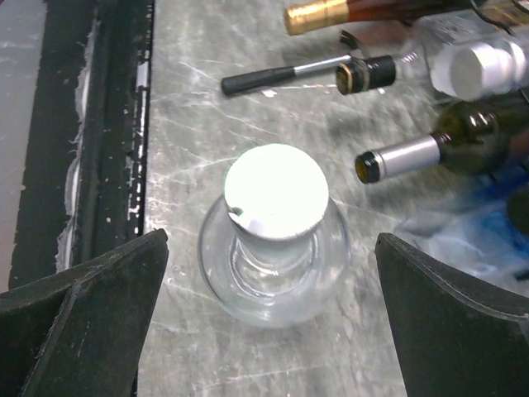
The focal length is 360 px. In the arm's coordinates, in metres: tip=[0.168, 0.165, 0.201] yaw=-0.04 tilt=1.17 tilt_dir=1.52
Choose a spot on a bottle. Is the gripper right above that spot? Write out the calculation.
Bottle: pixel (273, 235)
Going straight down, the gripper lands at: (269, 241)
Error right in the picture ≈ 0.002 m
Error up in the picture ≈ -0.005 m
Picture right, in the arm's axes = (cos(yaw), sin(yaw)) = (cos(-0.04), sin(-0.04)) = (0.999, -0.040)
Picture up, in the arm's axes = (-sin(yaw), cos(yaw)) = (0.040, 0.999)
Move = error right * picture right + error up * picture up = 0.002 * (0.999, -0.040) + (-0.005) * (0.040, 0.999) = (0.002, -0.005) m
Goal = tip + move = (0.168, 0.165) + (0.002, -0.005) = (0.170, 0.160) m
Distance to move = sqrt(0.002^2 + (-0.005)^2) = 0.005 m
Lined up (within 0.02 m)? 0.005 < 0.02, so yes
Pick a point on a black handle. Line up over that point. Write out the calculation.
Black handle: pixel (236, 84)
Going straight down, the gripper lands at: (269, 241)
Error right in the picture ≈ -0.040 m
Error up in the picture ≈ 0.203 m
Picture right, in the arm's axes = (cos(yaw), sin(yaw)) = (cos(-0.04), sin(-0.04)) = (0.999, -0.040)
Picture up, in the arm's axes = (-sin(yaw), cos(yaw)) = (0.040, 0.999)
Move = error right * picture right + error up * picture up = -0.040 * (0.999, -0.040) + 0.203 * (0.040, 0.999) = (-0.032, 0.204) m
Goal = tip + move = (0.168, 0.165) + (-0.032, 0.204) = (0.136, 0.369) m
Distance to move = sqrt((-0.032)^2 + 0.204^2) = 0.206 m
Lined up already (within 0.02 m)? 0.206 >= 0.02, so no
